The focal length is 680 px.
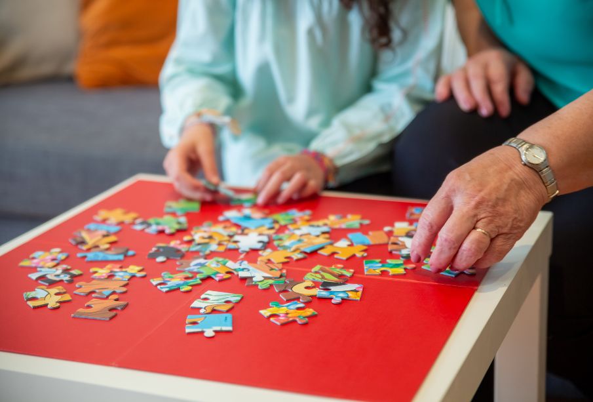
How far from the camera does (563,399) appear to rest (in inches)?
51.3

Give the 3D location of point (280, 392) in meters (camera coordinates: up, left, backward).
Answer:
(-0.17, 0.01, -0.59)

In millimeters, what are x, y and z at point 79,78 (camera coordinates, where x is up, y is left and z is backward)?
(407, 720, -2258)

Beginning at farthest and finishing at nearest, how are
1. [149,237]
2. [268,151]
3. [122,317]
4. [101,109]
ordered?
[101,109] > [268,151] > [149,237] > [122,317]

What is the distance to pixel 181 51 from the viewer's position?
144 cm

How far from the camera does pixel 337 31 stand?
55.9 inches

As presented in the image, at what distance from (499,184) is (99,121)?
1.43m

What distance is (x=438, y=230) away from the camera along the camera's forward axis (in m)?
0.82

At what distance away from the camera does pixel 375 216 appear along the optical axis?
1.05 metres

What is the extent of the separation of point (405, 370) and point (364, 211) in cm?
48

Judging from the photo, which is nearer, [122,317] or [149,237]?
[122,317]

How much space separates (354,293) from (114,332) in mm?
267

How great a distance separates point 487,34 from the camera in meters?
1.31

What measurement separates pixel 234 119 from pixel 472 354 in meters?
0.85

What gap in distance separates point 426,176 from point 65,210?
1161mm

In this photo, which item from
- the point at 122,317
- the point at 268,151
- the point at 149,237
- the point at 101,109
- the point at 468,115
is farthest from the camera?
the point at 101,109

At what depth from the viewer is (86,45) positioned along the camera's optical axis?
224 centimetres

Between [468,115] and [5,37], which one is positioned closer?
[468,115]

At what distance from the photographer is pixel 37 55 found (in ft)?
7.64

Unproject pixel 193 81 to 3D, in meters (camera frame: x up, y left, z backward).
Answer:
(0.24, 0.21, -1.40)

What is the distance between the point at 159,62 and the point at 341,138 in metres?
1.10

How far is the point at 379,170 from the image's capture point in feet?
4.69

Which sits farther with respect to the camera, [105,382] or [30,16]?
[30,16]
